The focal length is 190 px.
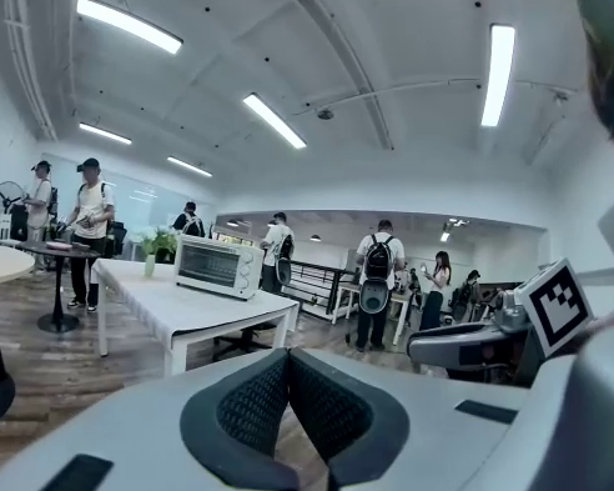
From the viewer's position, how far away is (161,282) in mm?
835

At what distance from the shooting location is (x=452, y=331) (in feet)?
0.542

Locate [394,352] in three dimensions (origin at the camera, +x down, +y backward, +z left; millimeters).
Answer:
(1591, -2487, -1359)

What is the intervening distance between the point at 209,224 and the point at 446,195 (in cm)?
668.7

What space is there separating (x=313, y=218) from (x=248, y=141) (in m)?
2.816

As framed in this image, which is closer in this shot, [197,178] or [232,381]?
[232,381]

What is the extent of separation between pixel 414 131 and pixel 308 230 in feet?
12.299

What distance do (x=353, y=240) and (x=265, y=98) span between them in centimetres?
399.9

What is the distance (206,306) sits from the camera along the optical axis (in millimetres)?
695

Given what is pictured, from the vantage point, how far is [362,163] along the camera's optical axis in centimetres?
409.9

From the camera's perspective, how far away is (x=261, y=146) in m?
4.877

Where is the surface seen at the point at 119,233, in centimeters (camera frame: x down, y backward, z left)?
(-41.9, -358.0, 487.8)

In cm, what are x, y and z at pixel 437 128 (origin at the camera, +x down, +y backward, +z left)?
(-217.6, -288.2, -243.0)

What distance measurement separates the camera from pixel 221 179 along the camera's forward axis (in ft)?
20.251

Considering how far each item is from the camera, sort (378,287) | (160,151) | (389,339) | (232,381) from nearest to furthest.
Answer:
(232,381)
(378,287)
(389,339)
(160,151)

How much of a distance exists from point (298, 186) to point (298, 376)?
511.0 cm

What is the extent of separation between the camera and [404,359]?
2309 mm

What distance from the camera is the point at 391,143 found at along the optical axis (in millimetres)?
3498

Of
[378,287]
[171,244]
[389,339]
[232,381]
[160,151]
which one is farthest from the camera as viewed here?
[160,151]

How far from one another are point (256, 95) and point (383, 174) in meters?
2.923

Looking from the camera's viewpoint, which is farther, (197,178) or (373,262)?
(197,178)

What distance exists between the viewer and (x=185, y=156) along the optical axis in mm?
4966

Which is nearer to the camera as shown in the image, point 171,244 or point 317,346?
point 171,244
